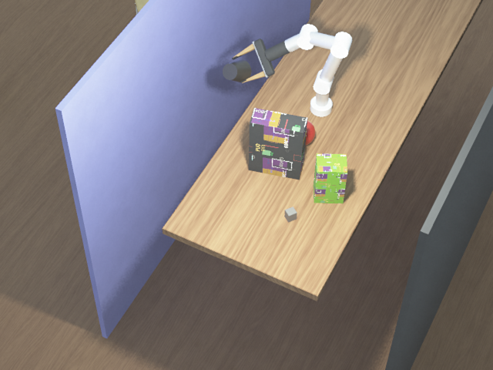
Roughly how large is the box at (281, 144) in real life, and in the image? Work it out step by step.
Actual size: about 16.6 cm
Edge pixels: (249, 138), (304, 149)
Size in the image = sqrt((304 - 249)^2 + (149 - 138)^2) = 56 px
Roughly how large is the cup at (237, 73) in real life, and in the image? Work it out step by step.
Actual size: about 7.1 cm
Edge pixels: (233, 61), (240, 81)
Size in the image = sqrt((240 - 233)^2 + (81 - 61)^2) = 21 px
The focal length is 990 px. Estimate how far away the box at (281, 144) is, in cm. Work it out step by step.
Distance = focal length * actual size / size in the image = 990 * 16.6 / 56 = 293.5 cm
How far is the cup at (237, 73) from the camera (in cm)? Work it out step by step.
Distance = focal length * actual size / size in the image = 990 * 7.1 / 21 = 334.7 cm
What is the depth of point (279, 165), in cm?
297.3
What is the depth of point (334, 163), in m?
2.854
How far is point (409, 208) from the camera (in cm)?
402.8
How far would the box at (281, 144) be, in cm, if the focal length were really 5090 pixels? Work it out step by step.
Distance = focal length * actual size / size in the image = 5090 * 16.6 / 56 = 1508.8 cm
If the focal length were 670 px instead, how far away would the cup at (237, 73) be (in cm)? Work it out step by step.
Distance = focal length * actual size / size in the image = 670 * 7.1 / 21 = 226.5 cm
